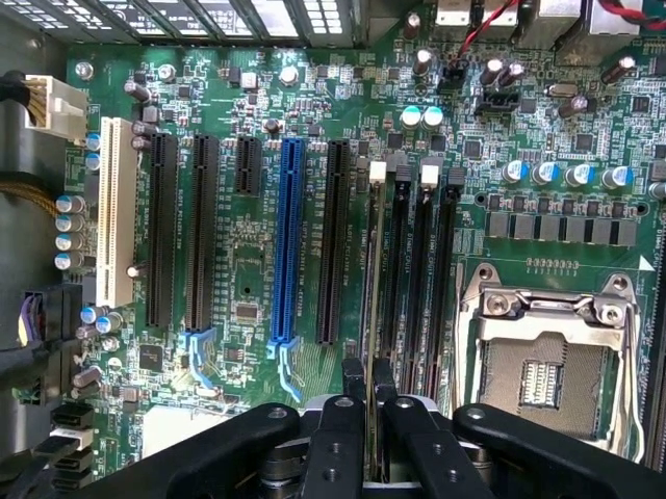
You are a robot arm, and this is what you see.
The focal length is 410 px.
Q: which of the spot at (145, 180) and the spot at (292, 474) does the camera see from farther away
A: The spot at (145, 180).
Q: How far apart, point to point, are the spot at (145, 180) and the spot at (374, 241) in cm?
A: About 11.3 centimeters.
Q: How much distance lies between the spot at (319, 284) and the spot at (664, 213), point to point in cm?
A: About 14.9 centimeters.
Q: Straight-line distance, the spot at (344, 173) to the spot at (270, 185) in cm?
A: About 3.7 centimeters.
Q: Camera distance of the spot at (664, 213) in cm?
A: About 17.0 centimeters.
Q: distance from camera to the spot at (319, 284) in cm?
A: About 18.6 centimeters.
